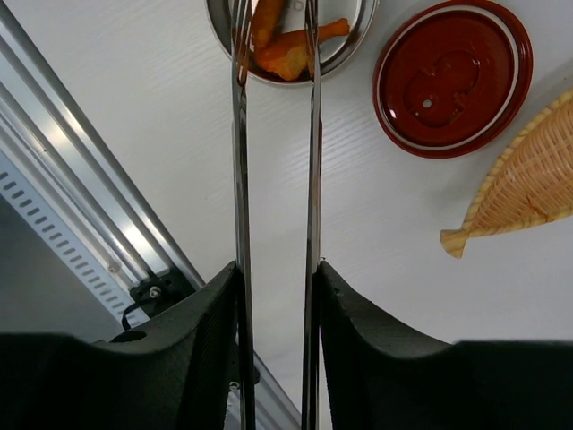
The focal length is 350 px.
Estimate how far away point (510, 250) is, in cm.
34.9
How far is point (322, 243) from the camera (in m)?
0.364
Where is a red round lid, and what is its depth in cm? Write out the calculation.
Location: (454, 71)
Edges: (373, 79), (530, 79)
Size in the image = 530 - 373 = 157 px
Physical size ≈ 11.7 cm
Depth = focal length × physical size / size in the image = 350 × 11.7 / 157 = 26.1 cm
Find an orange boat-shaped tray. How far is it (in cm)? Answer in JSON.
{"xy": [525, 192], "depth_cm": 30.4}
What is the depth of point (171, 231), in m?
0.372
